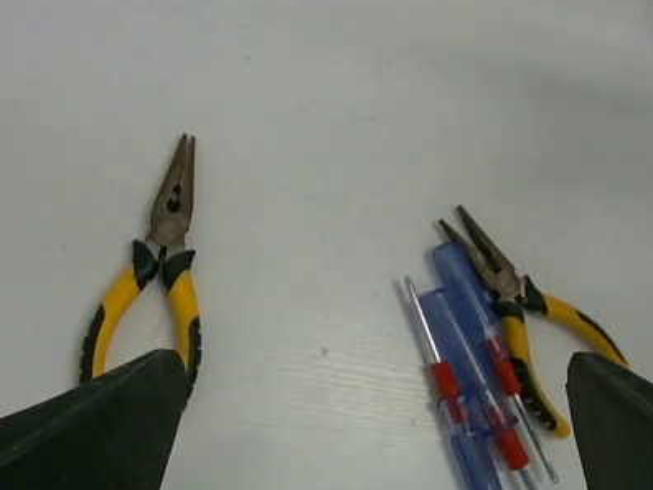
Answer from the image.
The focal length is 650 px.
The photo places the point at (40, 456) at a depth of 9.4 cm.
Going straight from the point at (393, 395) to the point at (88, 405) covers 28.3 cm.
The point at (536, 340) is at a depth of 40.3 cm.
The camera is separated from the point at (23, 215) by 36.0 cm.
A straight line from the point at (23, 215) to the point at (475, 307) would be 25.6 cm long.
